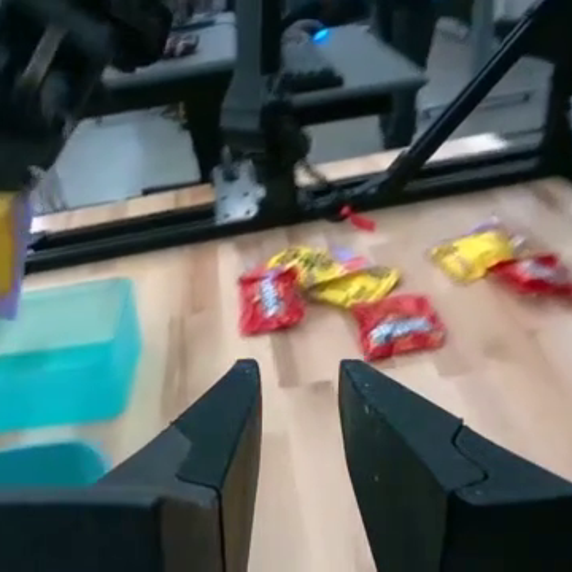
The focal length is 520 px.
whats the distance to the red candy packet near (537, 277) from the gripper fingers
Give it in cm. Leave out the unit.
44.8
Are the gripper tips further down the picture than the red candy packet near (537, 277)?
yes
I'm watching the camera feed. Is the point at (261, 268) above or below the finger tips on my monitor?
above
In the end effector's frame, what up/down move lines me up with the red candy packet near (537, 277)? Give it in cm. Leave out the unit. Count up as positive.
-9.6
